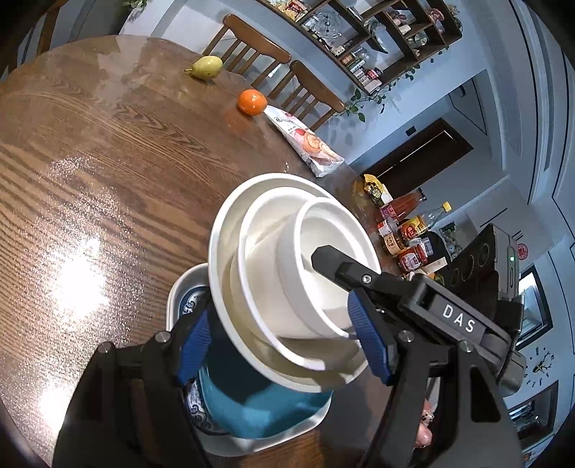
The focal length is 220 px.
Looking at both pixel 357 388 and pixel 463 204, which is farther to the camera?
pixel 463 204

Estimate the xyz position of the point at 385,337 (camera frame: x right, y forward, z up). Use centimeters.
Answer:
(3.8, 7.2, -3.9)

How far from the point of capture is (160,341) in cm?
6.7

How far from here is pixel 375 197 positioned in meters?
0.743

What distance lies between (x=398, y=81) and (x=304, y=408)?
5.526 ft

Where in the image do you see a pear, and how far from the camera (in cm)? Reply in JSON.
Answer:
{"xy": [206, 67], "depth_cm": 30.7}

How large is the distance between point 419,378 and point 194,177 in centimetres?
24.6

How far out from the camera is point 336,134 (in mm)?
1491

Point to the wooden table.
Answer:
(90, 162)

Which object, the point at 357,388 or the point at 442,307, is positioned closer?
the point at 442,307

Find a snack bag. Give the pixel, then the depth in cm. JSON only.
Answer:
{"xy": [309, 144], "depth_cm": 42.8}

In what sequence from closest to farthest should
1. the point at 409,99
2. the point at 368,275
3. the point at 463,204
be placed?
the point at 368,275 → the point at 409,99 → the point at 463,204

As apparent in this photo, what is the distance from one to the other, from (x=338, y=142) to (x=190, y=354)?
5.613 feet

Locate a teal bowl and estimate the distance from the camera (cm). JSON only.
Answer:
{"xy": [252, 407], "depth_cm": 12.7}

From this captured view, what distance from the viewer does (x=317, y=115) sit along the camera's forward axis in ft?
4.285

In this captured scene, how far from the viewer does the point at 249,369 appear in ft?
0.480

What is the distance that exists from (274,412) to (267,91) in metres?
1.460

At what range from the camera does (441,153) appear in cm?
265.4

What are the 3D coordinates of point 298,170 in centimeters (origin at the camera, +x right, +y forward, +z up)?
(1.9, 41.7, 12.6)

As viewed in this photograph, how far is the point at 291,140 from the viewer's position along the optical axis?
43.5 cm

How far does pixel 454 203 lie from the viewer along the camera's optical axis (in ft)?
7.800
